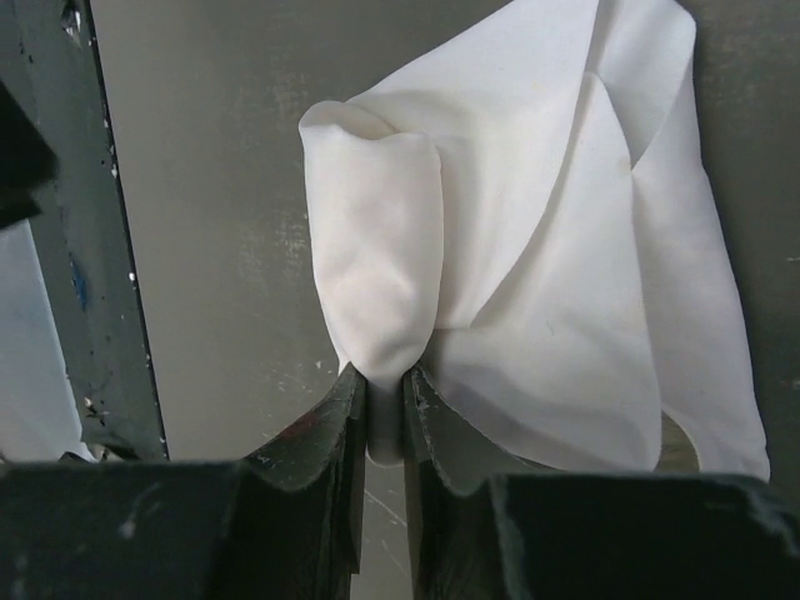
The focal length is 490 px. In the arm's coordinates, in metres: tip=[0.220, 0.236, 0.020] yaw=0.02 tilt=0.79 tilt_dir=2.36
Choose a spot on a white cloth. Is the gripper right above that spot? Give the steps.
White cloth: pixel (375, 300)
Where the gripper would land: (405, 359)
Gap right in the image ≈ 0.008 m, after correcting for the viewing angle (in raw pixels, the point is left of the landing spot)
Gap up in the image ≈ 0.029 m
Image right, in the arm's axes = (cos(yaw), sin(yaw)) = (cos(0.02), sin(0.02)) = (1.000, 0.020)
Image up, in the arm's axes = (-sin(yaw), cos(yaw)) = (-0.020, 1.000)
Move = gap right * image right + gap up * image up = 0.008 * (1.000, 0.020) + 0.029 * (-0.020, 1.000) = (0.007, 0.029) m
Goal = tip + move = (0.220, 0.236) + (0.007, 0.029) = (0.227, 0.265) m
Length of the move = sqrt(0.007^2 + 0.029^2) = 0.030 m
Lined up (within 0.02 m)? 0.030 >= 0.02, so no
